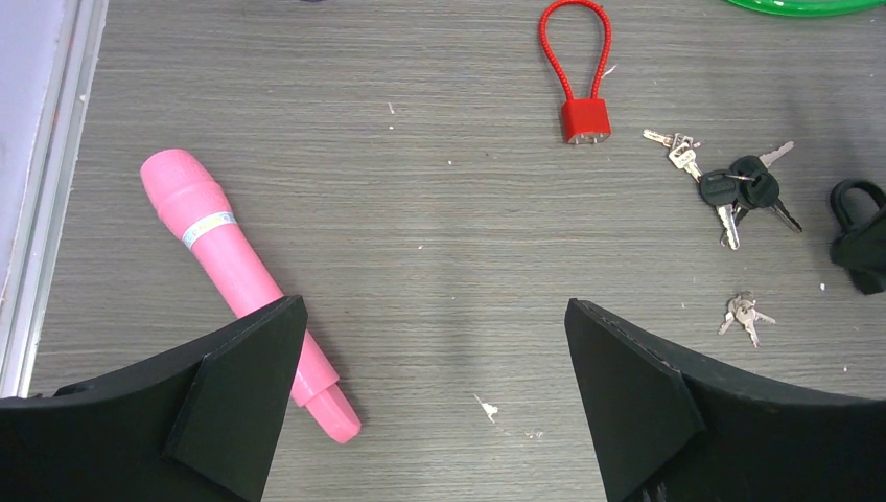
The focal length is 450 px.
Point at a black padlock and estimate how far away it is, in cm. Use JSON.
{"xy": [859, 245], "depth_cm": 32.5}
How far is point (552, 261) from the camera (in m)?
0.345
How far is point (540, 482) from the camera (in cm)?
31.0
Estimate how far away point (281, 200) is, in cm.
34.8
